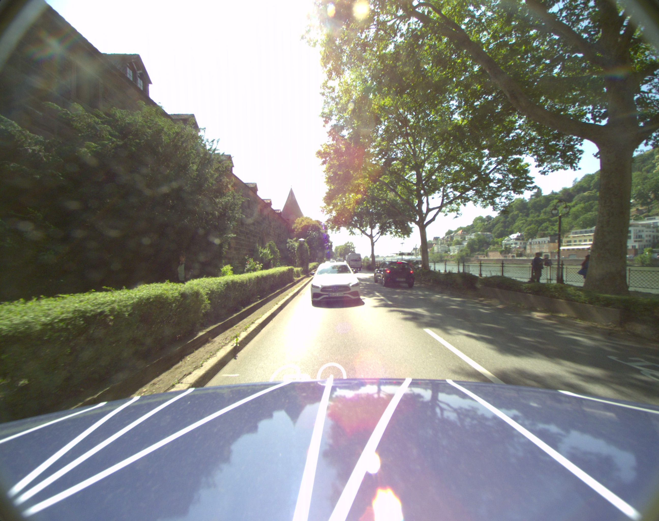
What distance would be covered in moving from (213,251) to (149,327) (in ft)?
33.8

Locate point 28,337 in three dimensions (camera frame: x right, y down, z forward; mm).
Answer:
(-2475, 605, 1894)

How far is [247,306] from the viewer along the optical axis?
6830mm

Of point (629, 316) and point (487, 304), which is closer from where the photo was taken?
point (629, 316)

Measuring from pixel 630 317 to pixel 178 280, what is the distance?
11.8m

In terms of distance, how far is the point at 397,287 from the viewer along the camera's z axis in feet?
44.2

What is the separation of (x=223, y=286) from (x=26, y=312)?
13.8 feet

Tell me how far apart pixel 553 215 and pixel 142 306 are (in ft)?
46.8

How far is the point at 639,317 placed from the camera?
179 inches

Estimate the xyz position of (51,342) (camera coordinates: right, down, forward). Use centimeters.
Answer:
(-238, 67, 197)

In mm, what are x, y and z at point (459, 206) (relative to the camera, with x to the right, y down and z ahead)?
(13988, -6139, 25072)

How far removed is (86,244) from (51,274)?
151 cm

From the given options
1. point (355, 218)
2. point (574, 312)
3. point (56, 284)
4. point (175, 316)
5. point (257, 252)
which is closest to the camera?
point (175, 316)

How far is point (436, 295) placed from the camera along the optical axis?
10.9m

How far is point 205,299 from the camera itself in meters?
4.62

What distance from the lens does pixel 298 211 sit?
198 ft

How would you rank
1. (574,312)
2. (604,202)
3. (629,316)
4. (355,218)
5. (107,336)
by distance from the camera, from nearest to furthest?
(107,336)
(629,316)
(574,312)
(604,202)
(355,218)

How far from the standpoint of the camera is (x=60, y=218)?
5.87 m

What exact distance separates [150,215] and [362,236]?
1895 inches

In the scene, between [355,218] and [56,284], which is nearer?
[56,284]

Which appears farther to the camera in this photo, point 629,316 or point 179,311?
point 629,316

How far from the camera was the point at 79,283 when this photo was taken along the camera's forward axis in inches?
302

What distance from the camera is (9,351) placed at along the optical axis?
1.72 meters
